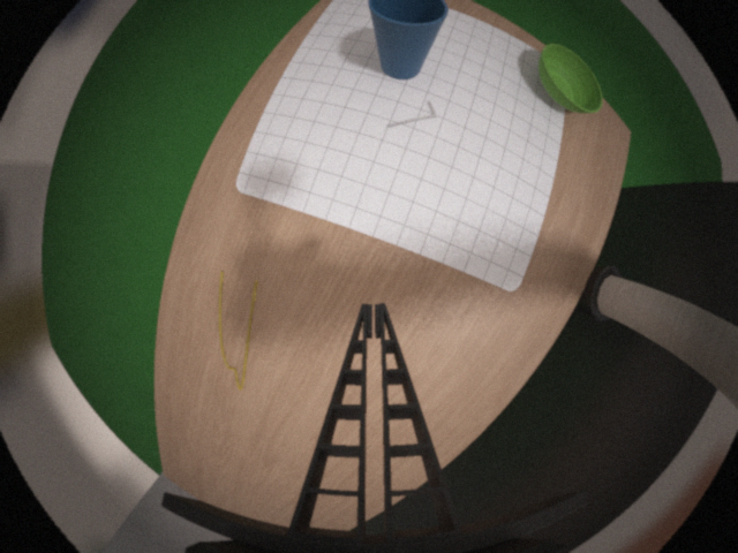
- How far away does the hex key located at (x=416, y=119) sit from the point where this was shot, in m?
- 0.244m
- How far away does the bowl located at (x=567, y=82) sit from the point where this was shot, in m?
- 0.209m
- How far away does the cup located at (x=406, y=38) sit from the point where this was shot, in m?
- 0.150m
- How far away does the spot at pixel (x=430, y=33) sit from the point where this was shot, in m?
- 0.144m
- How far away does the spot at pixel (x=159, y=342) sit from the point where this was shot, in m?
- 0.325m
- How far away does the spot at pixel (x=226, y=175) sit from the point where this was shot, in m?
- 0.269m
